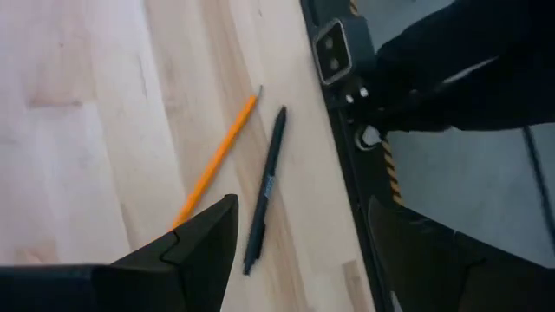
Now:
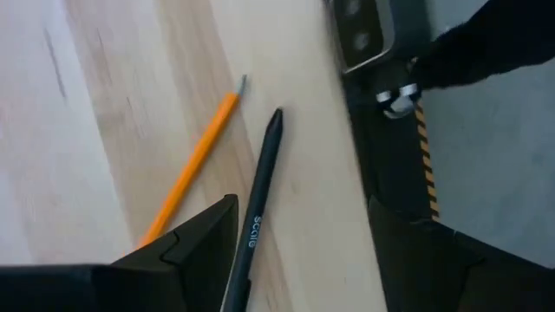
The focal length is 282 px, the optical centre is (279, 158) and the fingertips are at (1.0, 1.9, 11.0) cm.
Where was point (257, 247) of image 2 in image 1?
[270, 200]
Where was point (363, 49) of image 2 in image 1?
[336, 69]
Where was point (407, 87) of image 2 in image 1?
[362, 92]
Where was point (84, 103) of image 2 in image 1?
[158, 99]
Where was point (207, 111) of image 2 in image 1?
[237, 108]
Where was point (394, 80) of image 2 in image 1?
[354, 88]
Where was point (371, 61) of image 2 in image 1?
[341, 77]
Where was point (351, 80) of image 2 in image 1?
[329, 91]
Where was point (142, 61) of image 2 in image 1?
[196, 74]
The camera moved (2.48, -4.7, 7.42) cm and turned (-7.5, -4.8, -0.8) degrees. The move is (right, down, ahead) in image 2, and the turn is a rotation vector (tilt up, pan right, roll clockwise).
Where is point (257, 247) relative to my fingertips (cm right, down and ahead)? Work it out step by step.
Match in image 1: (270, 200)
Lens distortion: small
Without the rotation = (270, 200) rotated by (7.5, 4.8, 0.8) degrees = (293, 163)
Disparity in y = 163 − 247 = -84 px
Pixels from centre = 163 − 158 = 5 px
Depth = (focal length × move down − pixels from centre × move ahead) / disparity = (282 × (-4.7) − 5 × 7.42) / (-84) = (-1325.4 − 37.1) / (-84) = -1362.5 / (-84) = 16.2 cm
Right of the camera = (x − centre x) × depth / focal length = (257 − 279) × 16.2 / 282 = -1.3 cm
Down from the camera = (y − centre y) × depth / focal length = (247 − 158) × 16.2 / 282 = 5.1 cm
From the fingertips = (right, down, depth) − fingertips = (-1.3, 5.1, 16.2) − (1.0, 1.9, 11.0) = (-2.3, 3.2, 5.2) cm
Between the fingers? no
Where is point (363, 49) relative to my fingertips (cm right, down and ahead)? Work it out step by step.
Match in image 1: (336, 69)
Lens distortion: small
Without the rotation = (336, 69) rotated by (7.5, 4.8, 0.8) degrees = (366, 25)
Disparity in y = 25 − 49 = -24 px
Pixels from centre = 25 − 158 = -133 px
Depth = (focal length × move down − pixels from centre × move ahead) / disparity = (282 × (-4.7) − (-133) × 7.42) / (-24) = (-1325.4 − (-986.86)) / (-24) = -338.54 / (-24) = 14.1 cm
Right of the camera = (x − centre x) × depth / focal length = (363 − 279) × 14.1 / 282 = 4.2 cm
Down from the camera = (y − centre y) × depth / focal length = (49 − 158) × 14.1 / 282 = -5.4 cm
From the fingertips = (right, down, depth) − fingertips = (4.2, -5.4, 14.1) − (1.0, 1.9, 11.0) = (3.2, -7.3, 3.1) cm
Between the fingers? no
